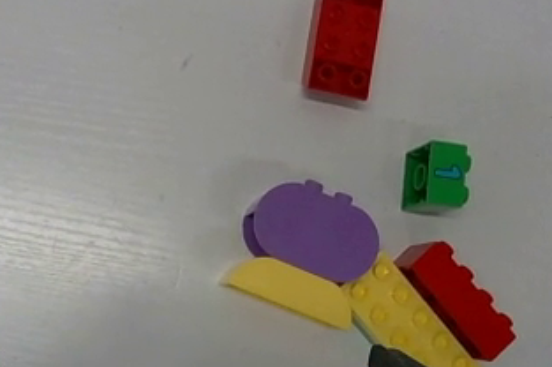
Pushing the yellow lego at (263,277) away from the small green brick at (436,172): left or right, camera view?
left
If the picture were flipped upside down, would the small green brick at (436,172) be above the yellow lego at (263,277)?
no
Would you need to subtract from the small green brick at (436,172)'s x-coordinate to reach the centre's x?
yes
